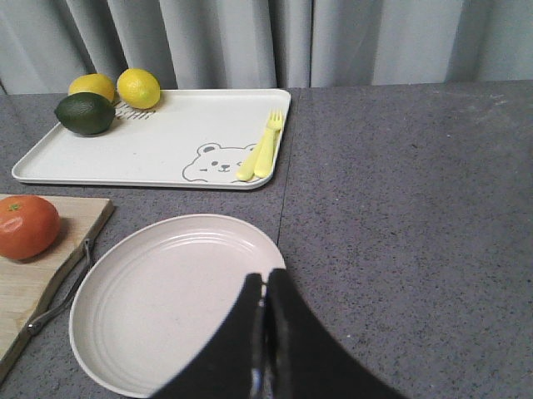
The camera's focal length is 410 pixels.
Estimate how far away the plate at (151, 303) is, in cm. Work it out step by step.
True span ≈ 19.6 cm
Edges: (84, 370), (237, 219)
Apparent span = sqrt((237 - 84)^2 + (370 - 219)^2) = 215 px
Depth = focal length * true span / apparent span = 410 * 19.6 / 215 = 37.4 cm
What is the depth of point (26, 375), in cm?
35.6
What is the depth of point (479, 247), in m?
0.42
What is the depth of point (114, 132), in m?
0.67
